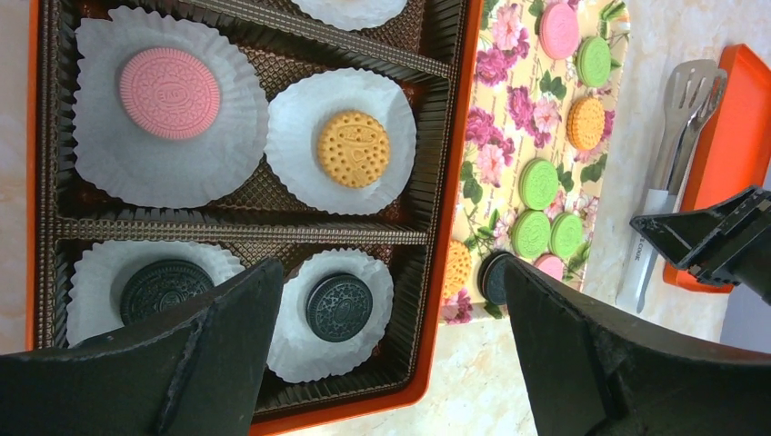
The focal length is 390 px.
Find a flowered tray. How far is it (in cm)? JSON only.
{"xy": [528, 86], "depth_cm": 33.1}
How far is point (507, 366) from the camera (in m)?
0.386
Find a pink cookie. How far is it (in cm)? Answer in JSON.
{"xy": [169, 90], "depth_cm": 19.7}
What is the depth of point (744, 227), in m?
0.356
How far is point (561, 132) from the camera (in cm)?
36.1
